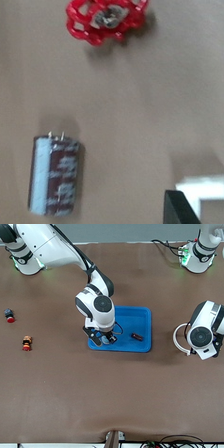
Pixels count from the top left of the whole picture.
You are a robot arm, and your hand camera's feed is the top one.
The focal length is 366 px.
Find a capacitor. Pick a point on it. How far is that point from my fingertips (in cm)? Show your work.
Where the fingertips would meet: pixel (56, 209), depth ~ 16.4 cm
Capacitor: pixel (56, 174), depth ~ 23.4 cm
Ahead = object depth - fingertip depth = 23.4 - 16.4 = 7.0 cm
Right of the fingertips ~ -0.4 cm
Down from the fingertips ~ 0.4 cm
Distance = sqrt(ahead**2 + right**2 + down**2) = sqrt(7.0**2 + (-0.4)**2 + 0.4**2) = 7.0 cm
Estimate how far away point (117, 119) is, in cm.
24.0
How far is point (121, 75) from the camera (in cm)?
24.1
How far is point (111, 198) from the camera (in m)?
0.237
